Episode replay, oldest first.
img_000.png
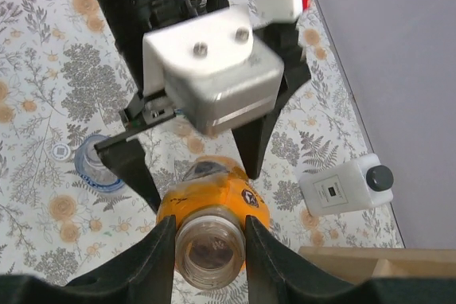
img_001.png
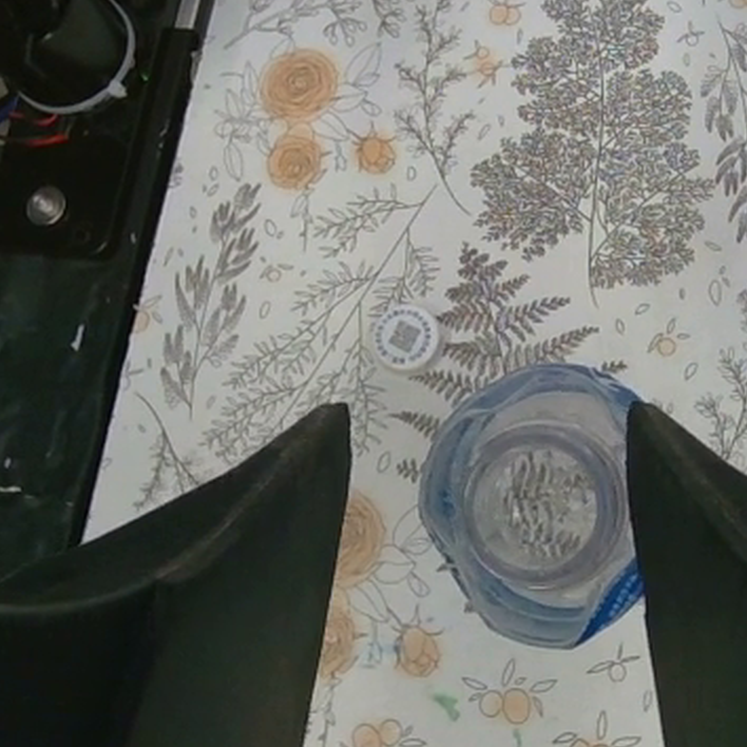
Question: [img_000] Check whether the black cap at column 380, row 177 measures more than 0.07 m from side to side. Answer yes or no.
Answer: No

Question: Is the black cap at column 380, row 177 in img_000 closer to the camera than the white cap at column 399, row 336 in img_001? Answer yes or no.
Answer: No

